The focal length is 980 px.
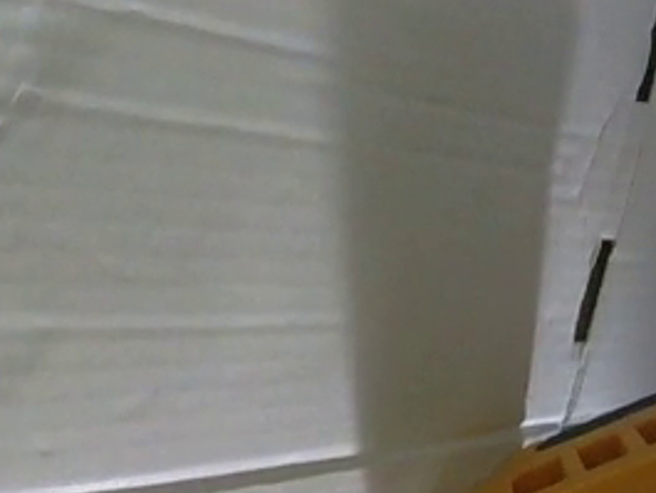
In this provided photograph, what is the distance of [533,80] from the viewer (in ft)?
0.559

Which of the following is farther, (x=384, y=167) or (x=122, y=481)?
(x=384, y=167)

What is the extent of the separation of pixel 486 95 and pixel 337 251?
3.8cm

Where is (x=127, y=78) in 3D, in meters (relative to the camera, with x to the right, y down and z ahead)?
(-0.023, -0.019, 0.114)

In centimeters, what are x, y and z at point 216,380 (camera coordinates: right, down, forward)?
(-1.5, 1.8, 13.1)

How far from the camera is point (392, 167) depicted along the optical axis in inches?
5.87

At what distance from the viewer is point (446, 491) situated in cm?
17.3

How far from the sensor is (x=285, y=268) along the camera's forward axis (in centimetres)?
13.7

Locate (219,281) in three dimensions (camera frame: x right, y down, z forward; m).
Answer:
(-0.014, 0.005, 0.128)

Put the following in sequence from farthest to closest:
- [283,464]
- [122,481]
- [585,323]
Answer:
[585,323] > [283,464] > [122,481]

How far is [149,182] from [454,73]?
0.189 feet

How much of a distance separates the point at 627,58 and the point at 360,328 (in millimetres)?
78

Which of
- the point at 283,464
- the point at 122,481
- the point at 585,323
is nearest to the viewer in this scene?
the point at 122,481

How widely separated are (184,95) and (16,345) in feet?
0.120

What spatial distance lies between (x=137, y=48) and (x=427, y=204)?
0.191ft

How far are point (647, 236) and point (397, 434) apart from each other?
7.8cm

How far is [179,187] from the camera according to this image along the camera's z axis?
12.2 cm

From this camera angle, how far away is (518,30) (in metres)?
0.165

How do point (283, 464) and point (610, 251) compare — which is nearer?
point (283, 464)

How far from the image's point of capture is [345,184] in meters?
0.143

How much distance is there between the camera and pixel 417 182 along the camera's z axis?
0.153 m

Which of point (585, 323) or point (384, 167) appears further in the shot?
point (585, 323)

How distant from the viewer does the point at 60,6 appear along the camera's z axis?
0.107m
